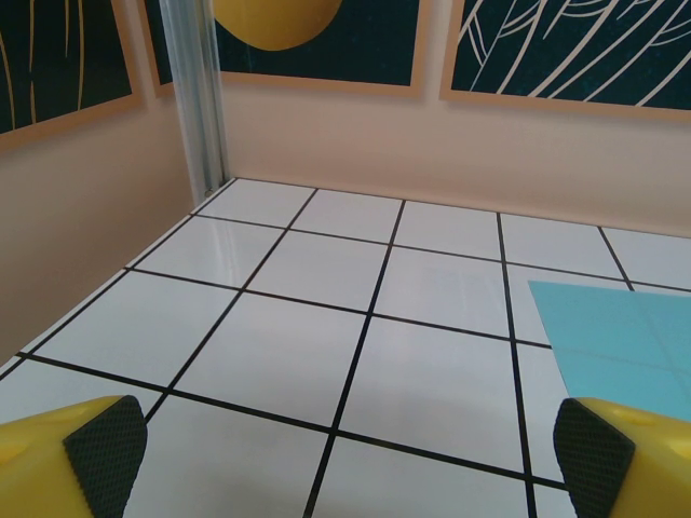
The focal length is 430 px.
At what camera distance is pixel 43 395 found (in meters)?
0.240

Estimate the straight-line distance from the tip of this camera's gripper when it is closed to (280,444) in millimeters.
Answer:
144

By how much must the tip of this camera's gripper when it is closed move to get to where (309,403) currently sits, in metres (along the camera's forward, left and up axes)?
(0.148, 0.021, -0.046)

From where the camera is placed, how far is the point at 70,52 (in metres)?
0.326

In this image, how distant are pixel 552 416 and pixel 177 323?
0.243 m

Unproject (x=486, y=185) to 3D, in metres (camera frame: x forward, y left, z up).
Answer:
(0.474, -0.159, 0.085)

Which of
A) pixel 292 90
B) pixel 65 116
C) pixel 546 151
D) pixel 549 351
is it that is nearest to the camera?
pixel 549 351

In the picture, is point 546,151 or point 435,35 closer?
point 435,35

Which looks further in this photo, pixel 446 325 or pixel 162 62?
pixel 162 62

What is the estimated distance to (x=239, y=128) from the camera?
50.8cm

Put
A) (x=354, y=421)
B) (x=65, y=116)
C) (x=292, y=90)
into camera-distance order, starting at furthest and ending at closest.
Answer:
(x=292, y=90) → (x=65, y=116) → (x=354, y=421)

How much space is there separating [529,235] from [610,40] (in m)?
0.187

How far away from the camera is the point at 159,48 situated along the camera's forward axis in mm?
421

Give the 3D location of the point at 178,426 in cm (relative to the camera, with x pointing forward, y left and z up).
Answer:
(22.7, 8.8, -8.8)

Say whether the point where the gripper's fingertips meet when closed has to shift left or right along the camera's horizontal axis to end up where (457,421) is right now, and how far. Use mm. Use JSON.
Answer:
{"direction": "right", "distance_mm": 61}

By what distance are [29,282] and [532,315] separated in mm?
363

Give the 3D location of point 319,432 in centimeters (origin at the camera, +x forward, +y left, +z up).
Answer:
(22.7, 1.3, -9.1)

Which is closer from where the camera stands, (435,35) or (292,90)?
(435,35)

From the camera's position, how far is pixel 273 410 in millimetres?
237

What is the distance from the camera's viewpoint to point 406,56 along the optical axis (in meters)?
0.428

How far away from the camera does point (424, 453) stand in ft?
0.714

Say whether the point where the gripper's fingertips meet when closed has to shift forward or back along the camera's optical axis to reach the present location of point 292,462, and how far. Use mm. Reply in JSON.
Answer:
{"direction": "forward", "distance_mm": 118}

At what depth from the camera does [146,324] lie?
11.52 inches

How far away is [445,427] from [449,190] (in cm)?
31.4

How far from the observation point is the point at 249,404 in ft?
0.787

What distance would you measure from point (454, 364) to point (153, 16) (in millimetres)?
414
